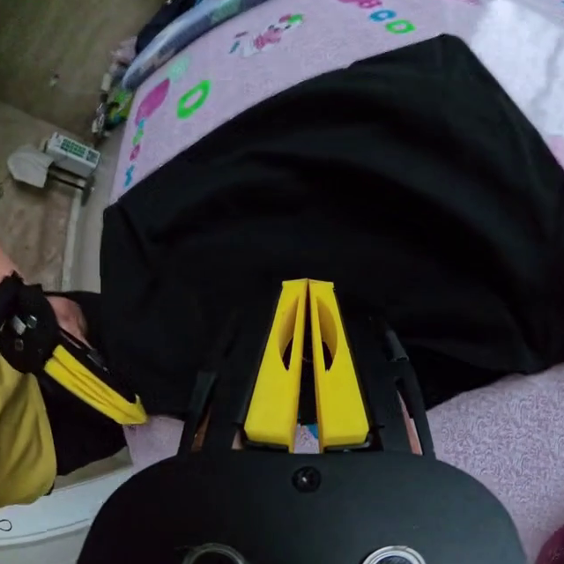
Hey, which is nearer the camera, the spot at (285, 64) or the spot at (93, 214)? the spot at (285, 64)
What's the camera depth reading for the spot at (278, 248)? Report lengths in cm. 21.4 centimeters
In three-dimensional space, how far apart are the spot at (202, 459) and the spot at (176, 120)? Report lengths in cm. 50.5 centimeters
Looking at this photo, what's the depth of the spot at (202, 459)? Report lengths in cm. 4.7 centimeters
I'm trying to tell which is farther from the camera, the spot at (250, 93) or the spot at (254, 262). the spot at (250, 93)
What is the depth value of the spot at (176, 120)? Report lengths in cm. 38.1 centimeters
